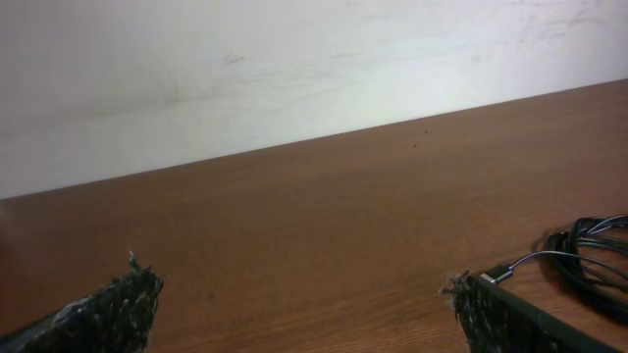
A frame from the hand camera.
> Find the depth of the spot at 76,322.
The spot at 76,322 sits about 6.3 cm away.
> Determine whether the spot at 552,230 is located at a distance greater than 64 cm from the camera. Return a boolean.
false
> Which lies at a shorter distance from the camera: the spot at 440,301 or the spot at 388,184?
Going with the spot at 440,301.
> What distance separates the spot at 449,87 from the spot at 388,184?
~30.3 cm
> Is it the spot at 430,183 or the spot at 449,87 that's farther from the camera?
Farther: the spot at 449,87
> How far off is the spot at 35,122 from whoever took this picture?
I'd estimate 54.6 cm.
